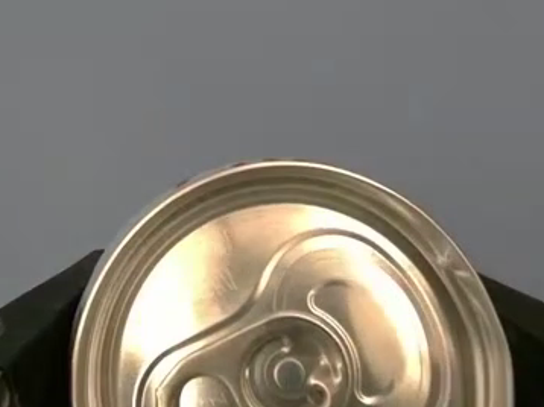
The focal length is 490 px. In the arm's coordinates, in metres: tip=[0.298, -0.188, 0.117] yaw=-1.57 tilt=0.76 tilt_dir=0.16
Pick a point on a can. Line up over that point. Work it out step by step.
Can: pixel (290, 315)
Spot straight below the gripper: (264, 280)
Offset right in the picture ≈ 0.006 m
Offset up in the picture ≈ -0.013 m
Picture right, in the arm's axes = (cos(yaw), sin(yaw)) = (cos(-1.57), sin(-1.57)) = (0.001, -1.000)
Picture up, in the arm's axes = (-sin(yaw), cos(yaw)) = (1.000, 0.001)
Move = offset right × picture right + offset up × picture up = 0.006 × (0.001, -1.000) + (-0.013) × (1.000, 0.001) = (-0.013, -0.006) m
Target = tip + move = (0.298, -0.188) + (-0.013, -0.006) = (0.285, -0.194) m
Distance to move = √((-0.013)² + (-0.006)²) = 0.014 m
Lined up before the move (within 0.02 m)? 0.014 < 0.02, so yes
